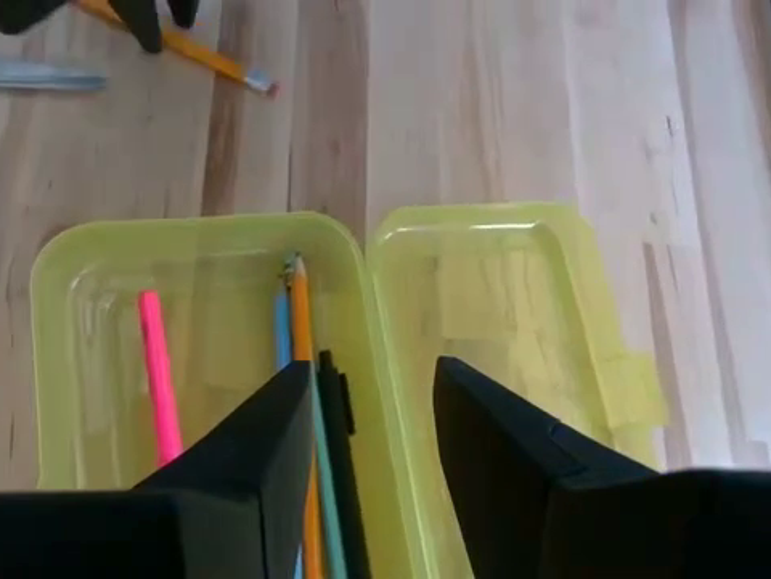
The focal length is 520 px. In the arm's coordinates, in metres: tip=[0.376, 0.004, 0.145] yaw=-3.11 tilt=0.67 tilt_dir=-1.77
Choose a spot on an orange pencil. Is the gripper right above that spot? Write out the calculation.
Orange pencil: pixel (296, 267)
Going straight down, the gripper lands at: (288, 415)
Gap right in the picture ≈ 0.001 m
Gap up in the picture ≈ 0.072 m
Picture right, in the arm's axes = (cos(yaw), sin(yaw)) = (cos(-3.11), sin(-3.11)) = (-1.000, -0.032)
Picture up, in the arm's axes = (-sin(yaw), cos(yaw)) = (0.032, -1.000)
Move = gap right × picture right + gap up × picture up = 0.001 × (-1.000, -0.032) + 0.072 × (0.032, -1.000) = (0.001, -0.072) m
Target = tip + move = (0.376, 0.004) + (0.001, -0.072) = (0.377, -0.068) m
Length of the move = √(0.001² + (-0.072)²) = 0.072 m
Lined up (within 0.02 m)? 0.072 ≥ 0.02, so no
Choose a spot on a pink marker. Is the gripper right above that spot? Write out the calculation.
Pink marker: pixel (148, 304)
Going straight down, the gripper lands at: (288, 415)
Gap right in the picture ≈ -0.068 m
Gap up in the picture ≈ 0.048 m
Picture right, in the arm's axes = (cos(yaw), sin(yaw)) = (cos(-3.11), sin(-3.11)) = (-1.000, -0.032)
Picture up, in the arm's axes = (-sin(yaw), cos(yaw)) = (0.032, -1.000)
Move = gap right × picture right + gap up × picture up = -0.068 × (-1.000, -0.032) + 0.048 × (0.032, -1.000) = (0.070, -0.046) m
Target = tip + move = (0.376, 0.004) + (0.070, -0.046) = (0.446, -0.042) m
Length of the move = √(0.070² + (-0.046)²) = 0.084 m
Lined up (within 0.02 m)? 0.084 ≥ 0.02, so no
